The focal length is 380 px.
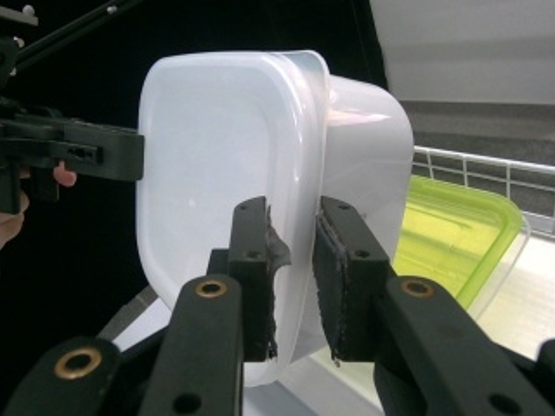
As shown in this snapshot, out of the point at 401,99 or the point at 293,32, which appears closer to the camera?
the point at 293,32

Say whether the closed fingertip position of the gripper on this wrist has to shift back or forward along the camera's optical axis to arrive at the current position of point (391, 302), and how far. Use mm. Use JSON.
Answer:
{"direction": "back", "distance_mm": 43}

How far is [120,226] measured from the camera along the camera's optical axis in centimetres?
125.8

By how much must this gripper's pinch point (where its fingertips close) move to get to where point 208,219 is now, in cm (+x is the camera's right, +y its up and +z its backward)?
(-3.4, 0.3, -5.4)

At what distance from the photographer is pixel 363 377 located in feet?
1.324

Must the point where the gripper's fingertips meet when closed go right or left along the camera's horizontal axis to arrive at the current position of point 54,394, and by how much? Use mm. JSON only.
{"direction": "left", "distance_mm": 33}

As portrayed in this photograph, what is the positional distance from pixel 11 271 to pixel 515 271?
4.123 ft

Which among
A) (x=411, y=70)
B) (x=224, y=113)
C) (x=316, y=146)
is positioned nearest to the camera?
(x=316, y=146)

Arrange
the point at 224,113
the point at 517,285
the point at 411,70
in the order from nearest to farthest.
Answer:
the point at 224,113
the point at 517,285
the point at 411,70

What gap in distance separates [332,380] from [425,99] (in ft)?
5.446

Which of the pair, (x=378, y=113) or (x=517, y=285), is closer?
(x=378, y=113)

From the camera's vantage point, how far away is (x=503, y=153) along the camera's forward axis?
57.08 inches

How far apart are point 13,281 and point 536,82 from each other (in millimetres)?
1932

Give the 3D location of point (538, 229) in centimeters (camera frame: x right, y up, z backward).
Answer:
(16.7, -1.4, -24.9)

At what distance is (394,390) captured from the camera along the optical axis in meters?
0.071

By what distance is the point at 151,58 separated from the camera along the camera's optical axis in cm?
110.5

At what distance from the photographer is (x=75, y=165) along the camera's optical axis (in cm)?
18.2

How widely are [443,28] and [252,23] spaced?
76.5cm

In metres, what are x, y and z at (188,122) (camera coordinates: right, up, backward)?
(-0.040, 0.038, -0.167)

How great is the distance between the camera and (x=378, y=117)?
16.1 centimetres

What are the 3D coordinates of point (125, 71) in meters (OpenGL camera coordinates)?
(-0.441, 0.395, -1.068)

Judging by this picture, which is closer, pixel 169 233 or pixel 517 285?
pixel 169 233

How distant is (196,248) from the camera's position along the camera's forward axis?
0.175m

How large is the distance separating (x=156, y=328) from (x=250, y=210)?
0.549m

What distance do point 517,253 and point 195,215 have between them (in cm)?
20.2

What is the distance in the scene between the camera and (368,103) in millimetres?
160

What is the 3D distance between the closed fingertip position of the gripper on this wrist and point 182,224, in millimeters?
82
